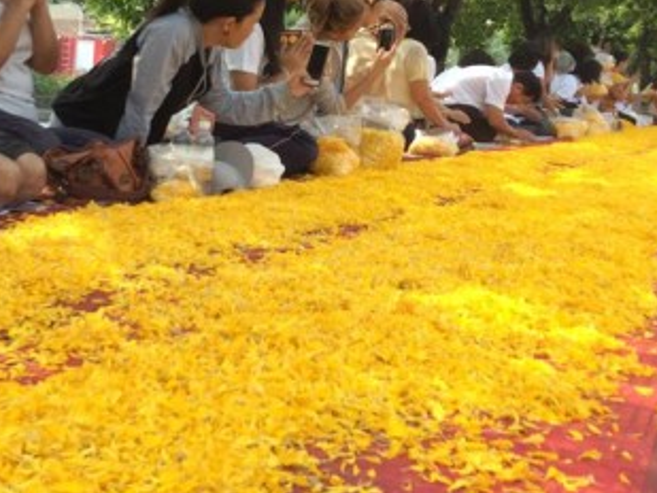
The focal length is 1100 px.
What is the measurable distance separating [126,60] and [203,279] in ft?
7.43

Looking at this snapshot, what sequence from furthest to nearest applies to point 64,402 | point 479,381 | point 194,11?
point 194,11 → point 479,381 → point 64,402

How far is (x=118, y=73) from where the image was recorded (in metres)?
4.88

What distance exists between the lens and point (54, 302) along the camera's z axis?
2604 mm

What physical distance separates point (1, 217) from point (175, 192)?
86cm

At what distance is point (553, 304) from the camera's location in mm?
2848

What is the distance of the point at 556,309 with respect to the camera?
111 inches

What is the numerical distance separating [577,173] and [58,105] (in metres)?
3.36

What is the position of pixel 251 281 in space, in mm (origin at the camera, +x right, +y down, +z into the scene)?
(-199, 90, 2871)

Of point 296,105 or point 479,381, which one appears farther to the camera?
point 296,105

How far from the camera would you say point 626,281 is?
3295mm

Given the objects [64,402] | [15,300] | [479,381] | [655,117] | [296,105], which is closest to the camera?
[64,402]

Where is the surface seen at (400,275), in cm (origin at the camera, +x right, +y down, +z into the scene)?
(20, 8, 307)

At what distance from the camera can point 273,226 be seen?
396 cm

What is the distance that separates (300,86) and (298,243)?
1.73m

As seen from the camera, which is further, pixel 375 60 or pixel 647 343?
pixel 375 60

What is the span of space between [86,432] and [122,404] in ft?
0.48

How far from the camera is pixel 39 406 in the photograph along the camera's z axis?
5.90 feet

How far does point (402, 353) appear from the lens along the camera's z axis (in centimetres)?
225

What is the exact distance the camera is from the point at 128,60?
490 centimetres

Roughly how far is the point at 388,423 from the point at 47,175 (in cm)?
273

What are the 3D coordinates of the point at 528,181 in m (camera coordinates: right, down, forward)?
(1.11, -0.37, 6.24)

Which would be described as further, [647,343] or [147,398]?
[647,343]
